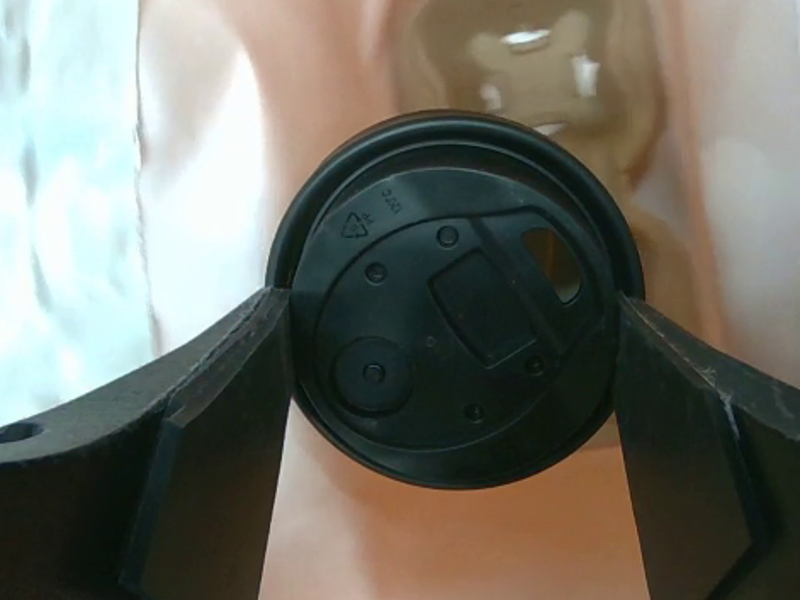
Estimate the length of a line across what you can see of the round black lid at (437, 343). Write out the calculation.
Physical span ~ 7.8 cm
Edges: (400, 477), (499, 121)
Apparent span = sqrt((499 - 400)**2 + (477 - 121)**2) = 370 px
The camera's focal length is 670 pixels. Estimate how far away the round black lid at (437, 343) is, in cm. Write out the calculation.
Depth = focal length * physical span / apparent span = 670 * 7.8 / 370 = 14.1 cm
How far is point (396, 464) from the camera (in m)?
0.140
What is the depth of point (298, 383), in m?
0.140
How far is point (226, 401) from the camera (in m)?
0.100
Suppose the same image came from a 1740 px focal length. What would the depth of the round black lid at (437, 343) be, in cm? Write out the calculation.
Depth = focal length * physical span / apparent span = 1740 * 7.8 / 370 = 36.7 cm
